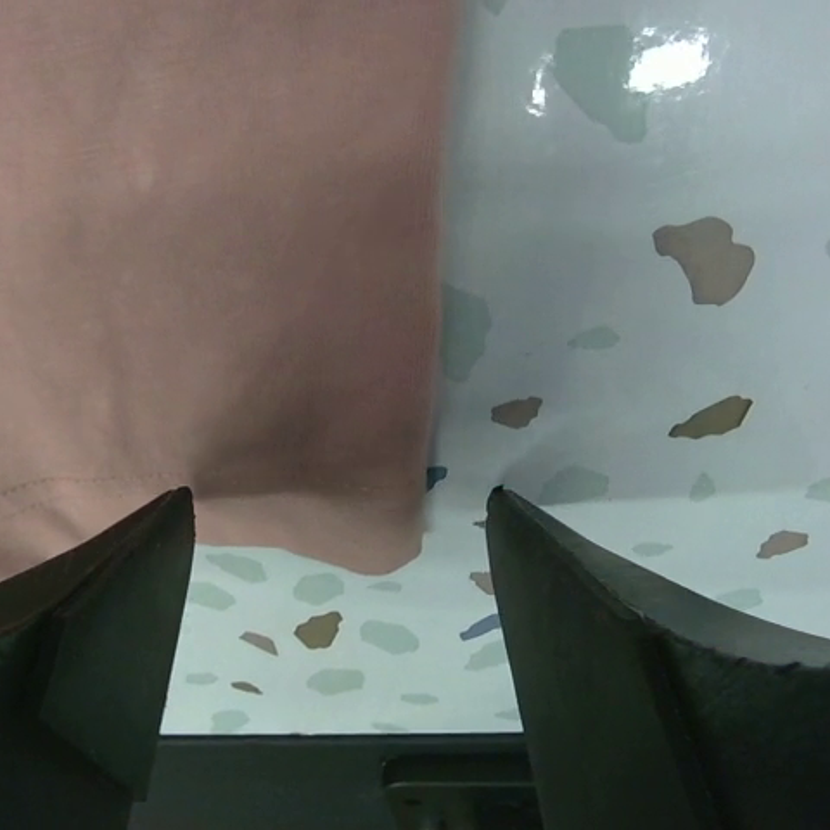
forward TCP travel left to the pink cloth at pixel 108,246	19 millimeters
the pink cloth at pixel 108,246 left/right of gripper	left
